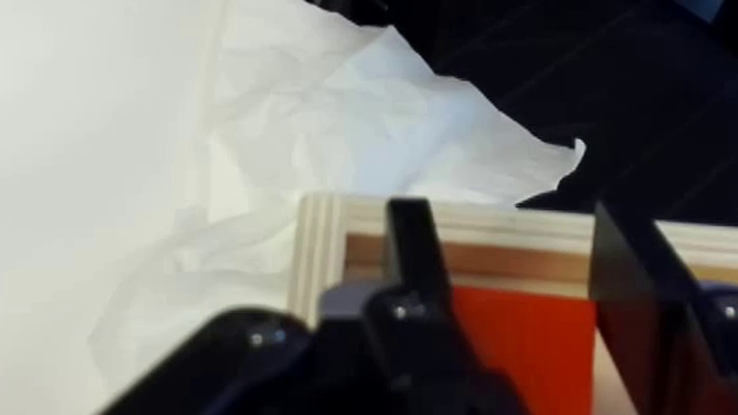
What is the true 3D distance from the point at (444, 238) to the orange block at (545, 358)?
0.038 m
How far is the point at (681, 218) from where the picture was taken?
1.314 m
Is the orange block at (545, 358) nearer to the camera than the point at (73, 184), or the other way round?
The orange block at (545, 358)
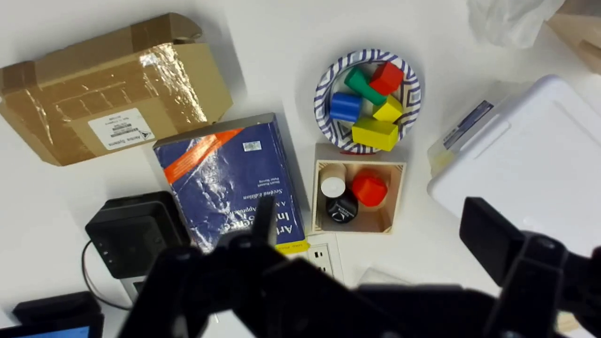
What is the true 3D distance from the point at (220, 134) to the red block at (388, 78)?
0.250 m
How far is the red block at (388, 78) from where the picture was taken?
0.462 m
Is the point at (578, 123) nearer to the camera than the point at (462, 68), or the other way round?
The point at (578, 123)
